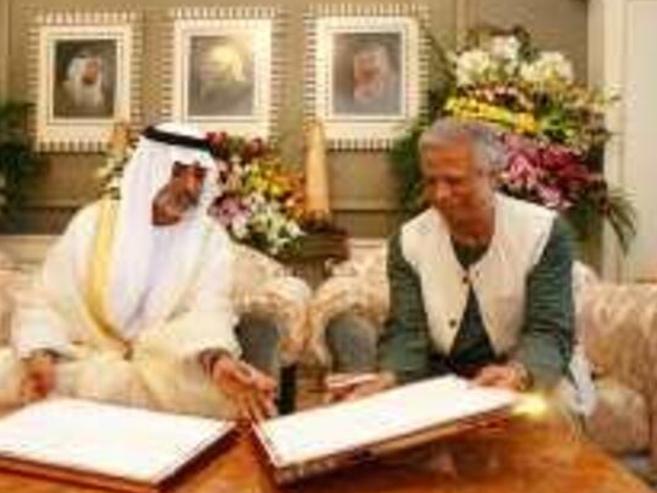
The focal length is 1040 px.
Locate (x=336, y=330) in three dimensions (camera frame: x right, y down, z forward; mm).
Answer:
(29, 296, 3661)

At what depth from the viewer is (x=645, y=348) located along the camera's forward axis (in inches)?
138

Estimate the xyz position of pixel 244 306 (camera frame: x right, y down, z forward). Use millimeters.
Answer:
(-281, 200, 3455)

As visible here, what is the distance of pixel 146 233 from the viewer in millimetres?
3232

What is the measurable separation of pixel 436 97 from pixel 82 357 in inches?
127

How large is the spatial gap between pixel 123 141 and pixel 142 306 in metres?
2.62

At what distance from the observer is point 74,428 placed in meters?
1.71

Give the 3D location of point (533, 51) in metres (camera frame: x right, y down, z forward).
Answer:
(1.06, -1.02, 5.48)

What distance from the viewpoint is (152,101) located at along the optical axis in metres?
6.14

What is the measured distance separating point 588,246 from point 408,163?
1071mm

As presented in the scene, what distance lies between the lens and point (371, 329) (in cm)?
367

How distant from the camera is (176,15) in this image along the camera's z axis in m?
6.11

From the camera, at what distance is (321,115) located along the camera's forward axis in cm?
597

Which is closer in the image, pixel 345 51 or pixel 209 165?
pixel 209 165

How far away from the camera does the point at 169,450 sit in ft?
5.30

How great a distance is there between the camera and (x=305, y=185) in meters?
5.73

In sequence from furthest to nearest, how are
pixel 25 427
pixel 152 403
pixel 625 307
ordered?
pixel 625 307
pixel 152 403
pixel 25 427

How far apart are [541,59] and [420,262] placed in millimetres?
2795

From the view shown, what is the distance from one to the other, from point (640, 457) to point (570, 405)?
0.88m

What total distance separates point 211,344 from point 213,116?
3414 millimetres

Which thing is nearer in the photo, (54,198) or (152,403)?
(152,403)

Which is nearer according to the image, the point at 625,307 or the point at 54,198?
the point at 625,307

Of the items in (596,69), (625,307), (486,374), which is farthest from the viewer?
(596,69)
